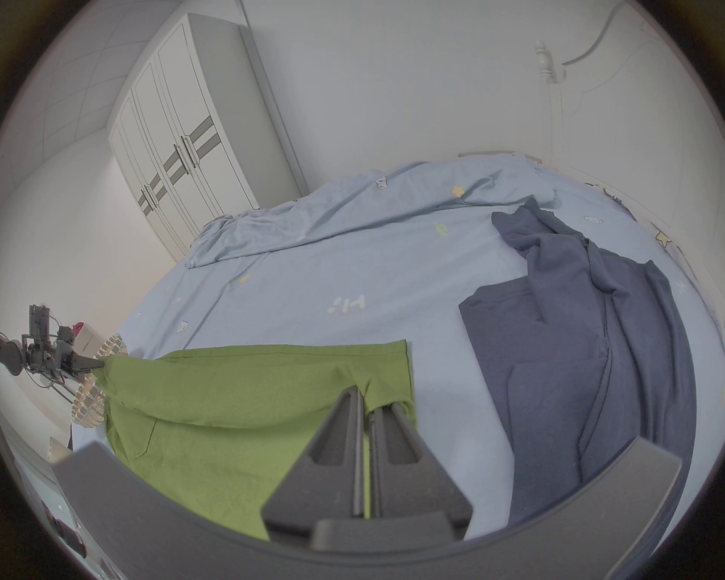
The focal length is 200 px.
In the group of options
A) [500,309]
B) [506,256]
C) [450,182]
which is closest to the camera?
[500,309]

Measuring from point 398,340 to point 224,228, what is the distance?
93.4 cm

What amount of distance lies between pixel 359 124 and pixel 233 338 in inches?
55.28

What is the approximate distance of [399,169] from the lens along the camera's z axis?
0.501m

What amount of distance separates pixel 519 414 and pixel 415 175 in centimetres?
52.0

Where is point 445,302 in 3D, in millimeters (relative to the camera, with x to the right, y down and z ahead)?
(97, 14, 219)

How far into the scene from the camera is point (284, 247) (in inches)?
18.82

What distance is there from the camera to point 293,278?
0.355m

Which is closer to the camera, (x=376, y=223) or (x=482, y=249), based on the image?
(x=482, y=249)

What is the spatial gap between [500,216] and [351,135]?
125.0 cm

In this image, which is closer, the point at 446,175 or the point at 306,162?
the point at 446,175

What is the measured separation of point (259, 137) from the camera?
987mm

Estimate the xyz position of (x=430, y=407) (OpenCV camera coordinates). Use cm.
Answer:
(5.6, 9.7, 14.1)

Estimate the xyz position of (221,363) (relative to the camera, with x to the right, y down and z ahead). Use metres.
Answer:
(-0.187, 0.096, 0.215)

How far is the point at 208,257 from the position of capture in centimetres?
61.7

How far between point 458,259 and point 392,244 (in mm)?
123

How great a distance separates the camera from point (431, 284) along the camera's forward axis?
0.810 feet

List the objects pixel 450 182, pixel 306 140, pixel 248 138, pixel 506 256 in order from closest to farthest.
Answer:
pixel 506 256
pixel 450 182
pixel 248 138
pixel 306 140

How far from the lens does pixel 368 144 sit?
1.128 meters

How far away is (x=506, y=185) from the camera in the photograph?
1.144 feet

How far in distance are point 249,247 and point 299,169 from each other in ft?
3.632

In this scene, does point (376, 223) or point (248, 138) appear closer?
point (376, 223)

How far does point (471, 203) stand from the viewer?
15.43 inches
